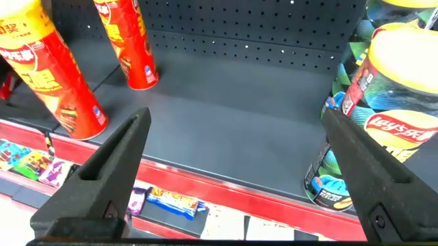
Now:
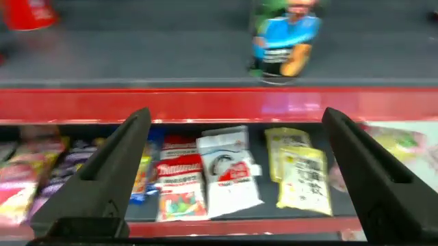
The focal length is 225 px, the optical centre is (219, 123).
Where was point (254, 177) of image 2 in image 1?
hidden
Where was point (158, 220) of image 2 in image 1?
[202, 237]
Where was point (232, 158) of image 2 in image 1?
hidden
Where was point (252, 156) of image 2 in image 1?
hidden
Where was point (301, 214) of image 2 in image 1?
out of view
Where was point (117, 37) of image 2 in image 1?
[201, 111]
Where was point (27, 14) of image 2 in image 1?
[140, 80]
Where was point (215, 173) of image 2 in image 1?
hidden
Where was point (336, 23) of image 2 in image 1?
hidden
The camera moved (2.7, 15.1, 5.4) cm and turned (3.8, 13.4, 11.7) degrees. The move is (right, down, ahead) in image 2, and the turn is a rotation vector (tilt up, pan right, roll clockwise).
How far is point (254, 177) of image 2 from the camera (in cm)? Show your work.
Same point in image 1: hidden, so can't triangulate
Depth: about 63.5 cm
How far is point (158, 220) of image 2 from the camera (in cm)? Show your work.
Same point in image 1: (202, 237)
Lens distortion: small
Without the rotation = (202, 237) rotated by (-3.8, -13.4, -11.7) degrees = (173, 268)
Shift in y = 268 - 220 = 48 px
Pixels from centre = 268 - 123 = 145 px
Depth = (focal length * move down - pixels from centre * move ahead) / shift = (225 * 15.1 - 145 * 5.4) / 48 = (3397.5 - 783) / 48 = 2614.5 / 48 = 54.5 cm
